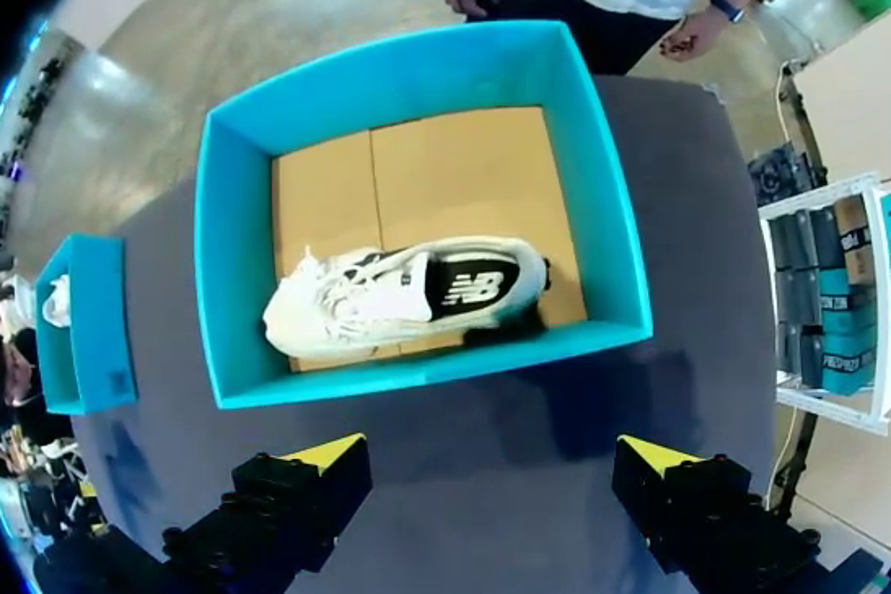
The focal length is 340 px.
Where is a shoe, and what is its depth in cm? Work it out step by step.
Position in the image: (360, 300)
Endpoints: (401, 249), (409, 340)
Size in the image = √((409 - 401)² + (340 - 249)²) = 91 px
Actual size ≈ 7.4 cm
Distance = focal length · actual size / size in the image = 340 · 7.4 / 91 = 27.6 cm
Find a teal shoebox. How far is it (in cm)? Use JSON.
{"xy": [491, 64], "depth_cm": 27.8}
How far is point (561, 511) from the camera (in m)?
0.38
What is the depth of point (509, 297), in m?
0.26
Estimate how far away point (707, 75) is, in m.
1.17
